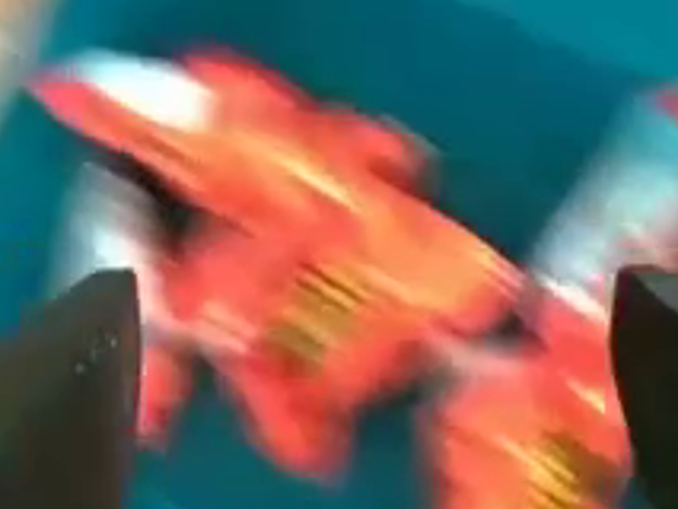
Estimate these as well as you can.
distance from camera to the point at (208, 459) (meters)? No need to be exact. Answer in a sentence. The point at (208, 459) appears at a camera distance of 0.29 m.
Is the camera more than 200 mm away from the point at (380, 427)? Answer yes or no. Yes.
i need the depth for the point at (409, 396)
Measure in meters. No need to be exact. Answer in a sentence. In this image, the depth of the point at (409, 396) is roughly 0.29 m.
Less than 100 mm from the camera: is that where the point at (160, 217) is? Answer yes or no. No.
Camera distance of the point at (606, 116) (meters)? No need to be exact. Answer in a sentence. Measured from the camera, the point at (606, 116) is 0.28 m away.
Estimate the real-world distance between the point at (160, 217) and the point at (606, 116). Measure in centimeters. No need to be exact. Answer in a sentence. A straight line from the point at (160, 217) to the point at (606, 116) would be 13 cm long.
